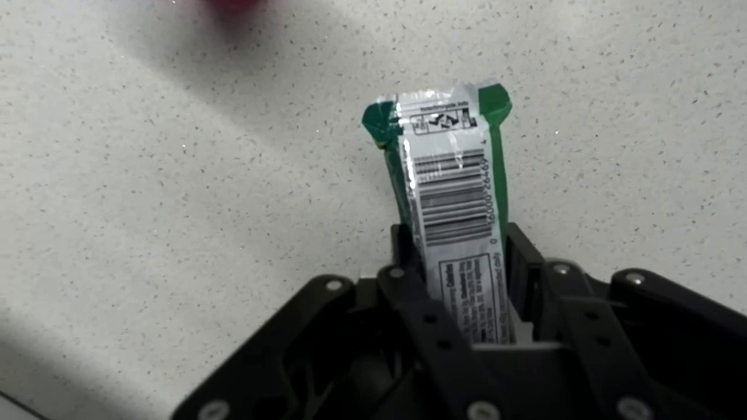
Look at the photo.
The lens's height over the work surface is 28.1 cm.
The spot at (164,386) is 0.0 cm above the work surface.
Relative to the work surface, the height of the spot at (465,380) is 21.5 cm.
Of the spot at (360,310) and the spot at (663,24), the spot at (360,310) is higher.
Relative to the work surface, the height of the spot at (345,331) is 17.6 cm.
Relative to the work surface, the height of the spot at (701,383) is 18.2 cm.
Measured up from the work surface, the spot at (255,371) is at 20.8 cm.
